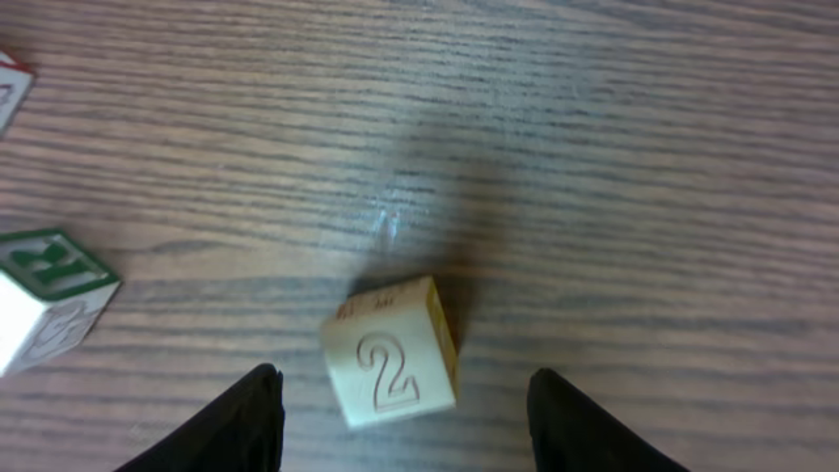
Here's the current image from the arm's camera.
The forward offset of the pale wooden cube at (59, 286) from the gripper's fingertips along the approach axis is 0.036 meters.
The side-to-side move that centers the gripper on the pale wooden cube at (59, 286) is 0.107 meters to the left.
